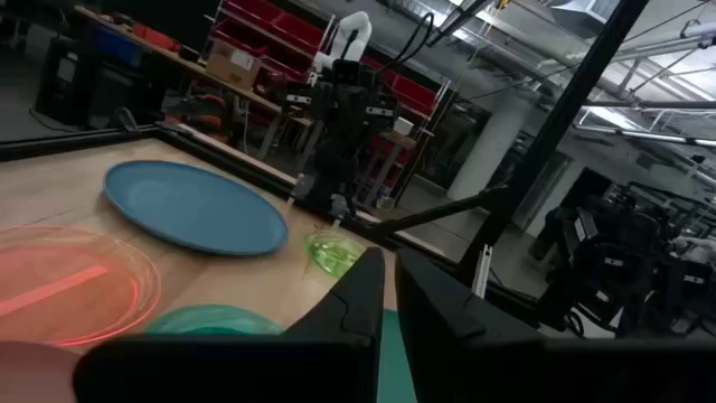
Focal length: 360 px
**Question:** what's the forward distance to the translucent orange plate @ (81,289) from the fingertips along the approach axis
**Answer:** 179 mm

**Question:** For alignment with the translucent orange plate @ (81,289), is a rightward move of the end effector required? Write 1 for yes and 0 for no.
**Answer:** 0

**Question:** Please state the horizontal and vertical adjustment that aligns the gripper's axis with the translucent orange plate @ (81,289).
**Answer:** 262 mm left, then 125 mm down

